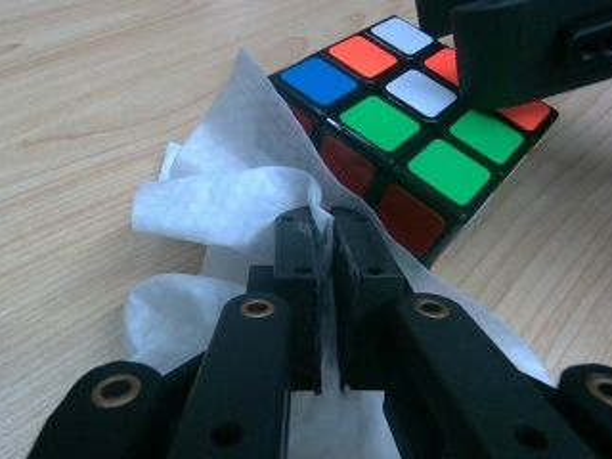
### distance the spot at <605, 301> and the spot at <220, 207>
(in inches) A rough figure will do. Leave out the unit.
6

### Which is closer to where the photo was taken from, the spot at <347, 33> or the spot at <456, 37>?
spot at <456, 37>

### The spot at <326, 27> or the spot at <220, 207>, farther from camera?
spot at <326, 27>

